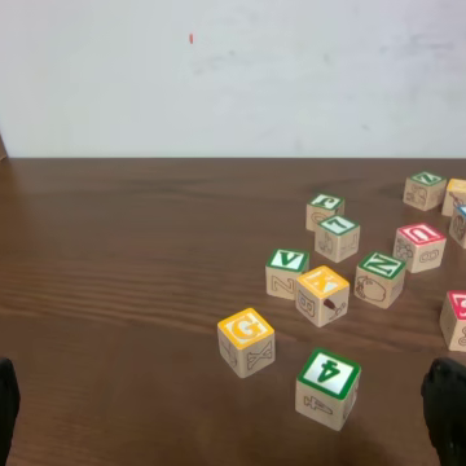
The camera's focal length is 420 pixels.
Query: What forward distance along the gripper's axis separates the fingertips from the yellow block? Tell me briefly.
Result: 0.150 meters ahead.
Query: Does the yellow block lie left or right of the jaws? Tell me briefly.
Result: Right, as far as I can tell.
